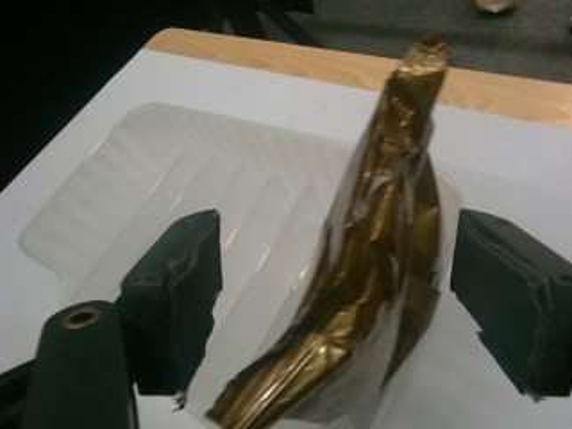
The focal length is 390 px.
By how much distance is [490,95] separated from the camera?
0.311 meters

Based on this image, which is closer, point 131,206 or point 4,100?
point 131,206

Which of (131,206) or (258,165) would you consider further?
(131,206)

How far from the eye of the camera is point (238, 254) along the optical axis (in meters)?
0.274

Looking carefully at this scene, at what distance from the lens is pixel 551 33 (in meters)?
1.097

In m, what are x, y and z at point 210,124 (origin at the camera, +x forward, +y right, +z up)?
(0.250, -0.048, 0.058)

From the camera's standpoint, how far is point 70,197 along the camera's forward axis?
261 millimetres

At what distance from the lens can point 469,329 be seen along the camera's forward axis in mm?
213

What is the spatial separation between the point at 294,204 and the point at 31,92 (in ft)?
2.119

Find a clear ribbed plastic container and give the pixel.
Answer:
(149, 179)

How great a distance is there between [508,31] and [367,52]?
437 millimetres

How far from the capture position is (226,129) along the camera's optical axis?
24.4 centimetres

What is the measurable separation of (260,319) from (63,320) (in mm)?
197

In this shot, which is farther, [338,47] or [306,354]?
[338,47]

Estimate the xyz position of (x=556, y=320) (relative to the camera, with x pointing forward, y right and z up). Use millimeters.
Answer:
(65, 47, -19)

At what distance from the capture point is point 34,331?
32.3 cm

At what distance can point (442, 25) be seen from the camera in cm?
126.1

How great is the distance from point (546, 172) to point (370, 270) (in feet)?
0.726

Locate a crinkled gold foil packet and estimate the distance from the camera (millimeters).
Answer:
(383, 269), 85 millimeters
